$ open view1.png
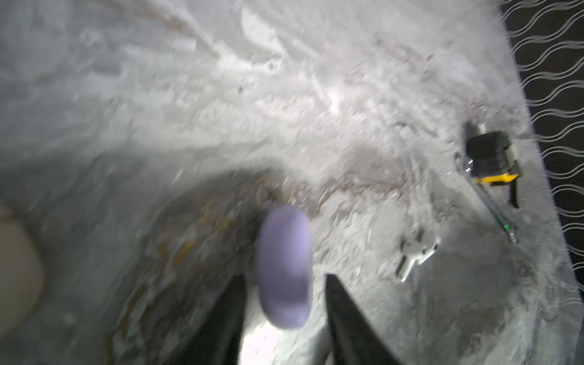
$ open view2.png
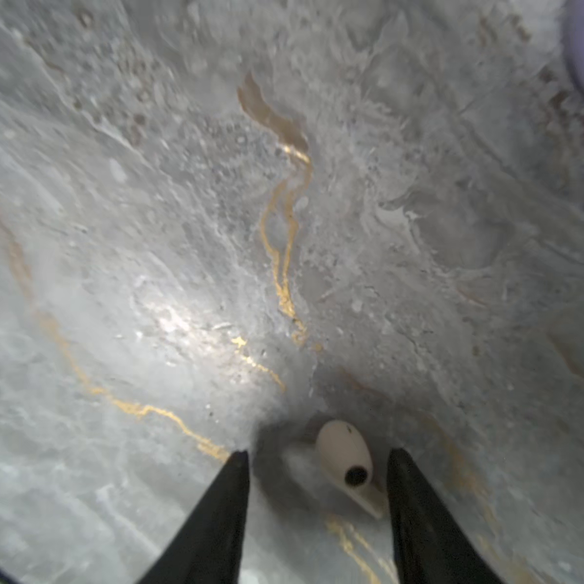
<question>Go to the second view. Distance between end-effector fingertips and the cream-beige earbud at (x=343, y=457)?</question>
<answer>0.9 cm</answer>
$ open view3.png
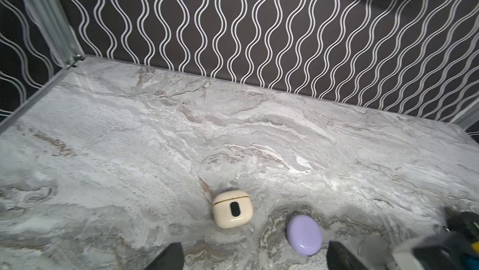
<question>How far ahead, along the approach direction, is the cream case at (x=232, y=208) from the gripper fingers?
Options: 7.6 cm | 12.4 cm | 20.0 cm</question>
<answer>12.4 cm</answer>
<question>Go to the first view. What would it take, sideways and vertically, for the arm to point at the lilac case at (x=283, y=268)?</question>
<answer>left 0.1 cm / up 1.7 cm</answer>
